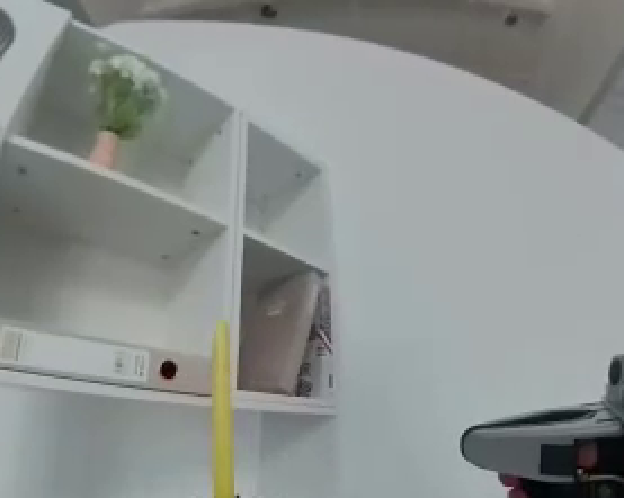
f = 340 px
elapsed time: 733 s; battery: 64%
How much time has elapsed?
733 s
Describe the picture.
A tilted view shows a white shelf unit with a flower vase, a binder and other items standing on it, with a long yellow object in front and a gripper part at the lower right.
Pixel column 314, row 233: less than 81 in from camera? (Y/N)
Y
Estimate the distance that separates the point at column 224, row 451 and pixel column 25, row 75. I need it in inches.
around 23.3 in
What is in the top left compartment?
It is a small vase holding a bunch of flowers.
Estimate the distance from the camera to the point at column 224, row 451. I need it in inches.
around 3.7 in
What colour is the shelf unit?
White
